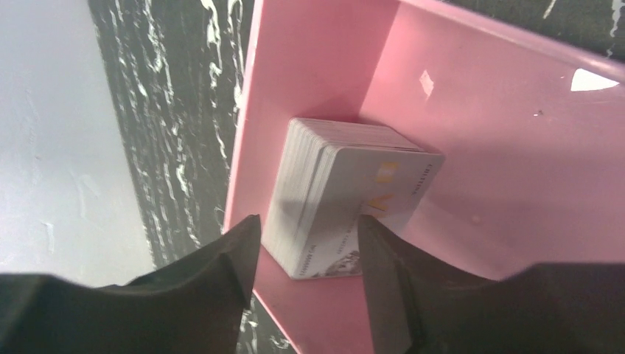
What depth would a depth sensor at the camera report for the point at 121,32 (mm)? Digits only.
Answer:
435
which is nearer, the point at 537,165 or the point at 391,63
Answer:
point at 537,165
The point at 135,71 — depth (mm)? Digits only.
Answer:
431
Give me the direct distance from the point at 391,63 to the point at 499,53. Answer in mm. Digits only.
Answer:
47
What's the z-distance of the point at 109,230 from the camera (mm)? Digits only.
Answer:
622
